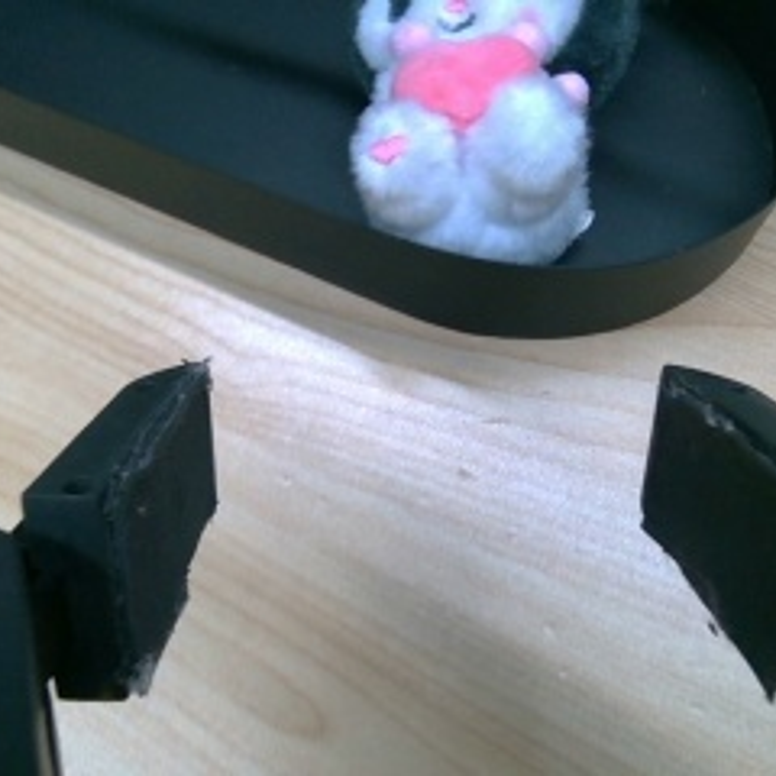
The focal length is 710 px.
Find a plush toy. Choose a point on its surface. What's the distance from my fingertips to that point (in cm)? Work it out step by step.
Where the fingertips would meet: at (429, 428), depth ≈ 11.2 cm
Plush toy: at (473, 130), depth ≈ 14.4 cm
Forward = object depth - fingertip depth = 14.4 - 11.2 = 3.2 cm
Right of the fingertips ≈ 1.2 cm
Down from the fingertips ≈ -5.9 cm
Total distance = sqrt(forward^2 + right^2 + down^2) = sqrt(3.2^2 + 1.2^2 + (-5.9)^2) = 6.8 cm
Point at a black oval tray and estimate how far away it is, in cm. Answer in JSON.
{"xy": [182, 98], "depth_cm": 21.8}
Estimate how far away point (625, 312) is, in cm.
17.0
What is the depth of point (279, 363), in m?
0.18
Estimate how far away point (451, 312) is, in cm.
17.2
